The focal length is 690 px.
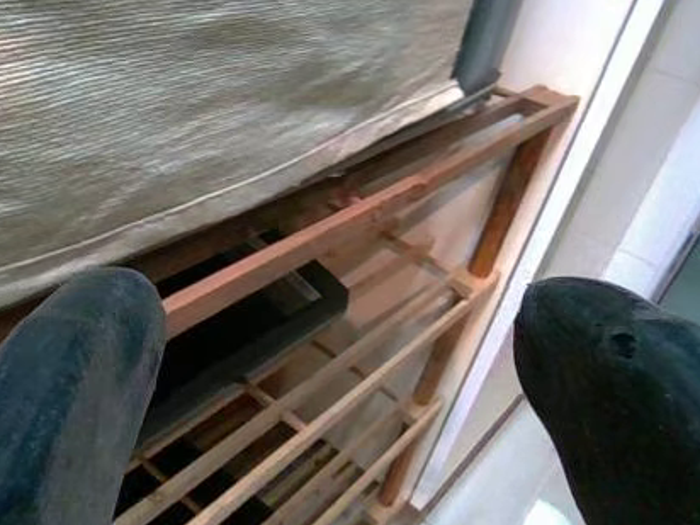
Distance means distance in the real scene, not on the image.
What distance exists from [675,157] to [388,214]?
2.704 ft

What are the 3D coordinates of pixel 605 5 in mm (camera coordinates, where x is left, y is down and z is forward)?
(-200, -202, 557)

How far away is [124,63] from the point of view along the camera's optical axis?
0.201 meters

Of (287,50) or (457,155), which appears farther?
(457,155)

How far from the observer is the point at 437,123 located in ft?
1.439

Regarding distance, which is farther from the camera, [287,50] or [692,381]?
[287,50]

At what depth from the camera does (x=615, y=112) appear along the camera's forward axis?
61.1cm

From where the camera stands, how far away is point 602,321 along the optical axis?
0.273 feet

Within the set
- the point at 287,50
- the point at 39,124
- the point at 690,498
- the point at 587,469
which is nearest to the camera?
the point at 690,498

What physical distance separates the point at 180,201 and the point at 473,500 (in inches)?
34.41

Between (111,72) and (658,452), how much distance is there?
0.589 feet

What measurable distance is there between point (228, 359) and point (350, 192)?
0.163 m

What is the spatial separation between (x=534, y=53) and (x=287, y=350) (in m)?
0.330

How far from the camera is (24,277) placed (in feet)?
0.684

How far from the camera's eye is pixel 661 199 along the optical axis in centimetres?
108.6

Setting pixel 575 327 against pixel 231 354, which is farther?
pixel 231 354

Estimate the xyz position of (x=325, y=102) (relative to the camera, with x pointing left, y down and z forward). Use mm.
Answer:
(11, -70, 301)

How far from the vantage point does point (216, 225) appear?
29.8cm

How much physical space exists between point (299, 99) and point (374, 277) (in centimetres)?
38.2

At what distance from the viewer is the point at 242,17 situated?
233 millimetres

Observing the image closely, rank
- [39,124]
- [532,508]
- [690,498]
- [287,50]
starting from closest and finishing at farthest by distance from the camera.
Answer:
[690,498] < [39,124] < [287,50] < [532,508]

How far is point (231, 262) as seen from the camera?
307 millimetres

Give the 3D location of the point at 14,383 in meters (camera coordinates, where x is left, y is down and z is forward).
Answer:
(0.032, 0.012, 0.063)
